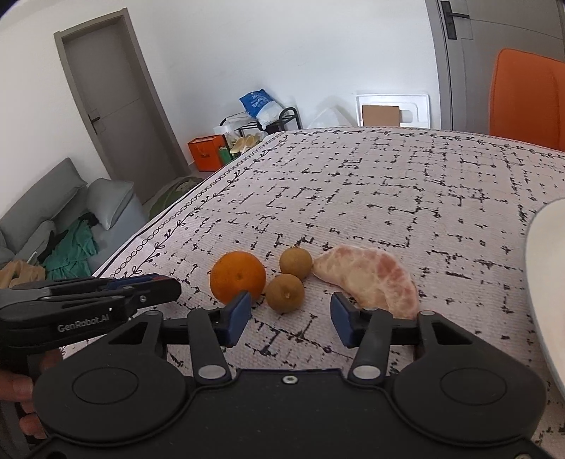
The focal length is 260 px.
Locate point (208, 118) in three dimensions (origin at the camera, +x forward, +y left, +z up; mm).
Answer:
(2178, 742, 1053)

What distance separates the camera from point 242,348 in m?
0.16

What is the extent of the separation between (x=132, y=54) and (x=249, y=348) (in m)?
2.81

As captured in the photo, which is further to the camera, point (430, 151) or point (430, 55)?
point (430, 55)

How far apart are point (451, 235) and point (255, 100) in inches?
69.28

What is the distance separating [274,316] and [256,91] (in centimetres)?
195.5

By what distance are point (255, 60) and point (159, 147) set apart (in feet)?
4.33

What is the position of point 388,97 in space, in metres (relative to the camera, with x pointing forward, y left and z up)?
(1.313, -0.572, 0.792)

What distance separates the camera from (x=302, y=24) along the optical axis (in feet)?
4.12

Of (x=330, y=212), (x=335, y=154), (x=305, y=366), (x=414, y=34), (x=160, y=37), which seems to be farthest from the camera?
(x=160, y=37)

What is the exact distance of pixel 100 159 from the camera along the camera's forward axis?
176.8 centimetres

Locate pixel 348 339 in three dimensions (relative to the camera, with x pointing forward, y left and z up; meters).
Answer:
(0.089, -0.021, -0.038)

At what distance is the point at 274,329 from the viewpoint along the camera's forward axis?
168 millimetres

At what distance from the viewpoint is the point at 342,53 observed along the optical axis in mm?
1287

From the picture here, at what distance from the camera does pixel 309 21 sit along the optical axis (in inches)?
48.00

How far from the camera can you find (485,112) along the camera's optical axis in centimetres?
102.4

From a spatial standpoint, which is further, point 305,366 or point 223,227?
point 223,227

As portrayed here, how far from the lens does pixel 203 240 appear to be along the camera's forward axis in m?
0.27

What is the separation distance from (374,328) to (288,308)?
0.10 metres

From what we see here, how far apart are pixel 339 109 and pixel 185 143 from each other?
1609 mm

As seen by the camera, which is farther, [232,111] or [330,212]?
[232,111]

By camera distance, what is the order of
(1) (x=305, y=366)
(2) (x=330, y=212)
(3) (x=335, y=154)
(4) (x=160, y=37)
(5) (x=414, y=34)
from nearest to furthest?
(1) (x=305, y=366), (2) (x=330, y=212), (3) (x=335, y=154), (5) (x=414, y=34), (4) (x=160, y=37)

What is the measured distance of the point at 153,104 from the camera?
2.07m
